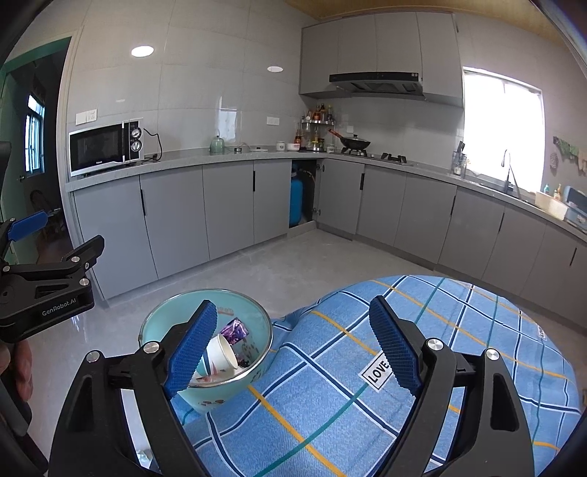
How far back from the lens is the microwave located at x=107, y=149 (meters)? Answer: 0.881 m from the camera.
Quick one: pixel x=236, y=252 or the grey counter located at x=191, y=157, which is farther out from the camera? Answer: Probably pixel x=236, y=252.
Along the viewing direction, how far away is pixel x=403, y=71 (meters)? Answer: I'd say 1.456 m.
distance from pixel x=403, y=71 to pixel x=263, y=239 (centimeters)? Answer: About 204.2 cm apart.
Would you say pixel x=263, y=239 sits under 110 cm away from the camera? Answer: Nope.
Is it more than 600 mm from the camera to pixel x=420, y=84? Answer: Yep.
